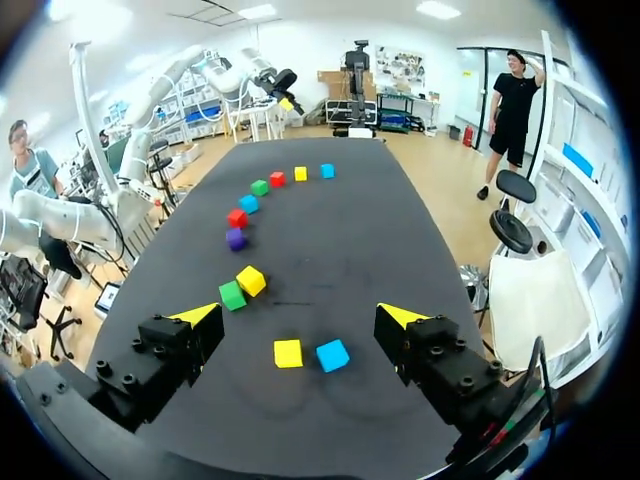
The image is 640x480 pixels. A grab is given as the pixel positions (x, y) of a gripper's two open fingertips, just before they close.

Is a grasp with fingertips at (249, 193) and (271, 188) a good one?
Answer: Yes

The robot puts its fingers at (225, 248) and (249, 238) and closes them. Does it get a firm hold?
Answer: Yes

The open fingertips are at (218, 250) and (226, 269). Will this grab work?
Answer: No

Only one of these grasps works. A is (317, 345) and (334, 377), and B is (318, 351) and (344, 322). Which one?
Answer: A

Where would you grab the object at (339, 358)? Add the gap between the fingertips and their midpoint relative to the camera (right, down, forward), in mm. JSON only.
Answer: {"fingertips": [[312, 366], [351, 350]], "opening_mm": 54, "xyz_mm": [32, 158, 229]}

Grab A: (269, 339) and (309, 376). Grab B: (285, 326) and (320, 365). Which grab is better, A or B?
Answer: A

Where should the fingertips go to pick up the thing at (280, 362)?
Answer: [[270, 356], [310, 355]]

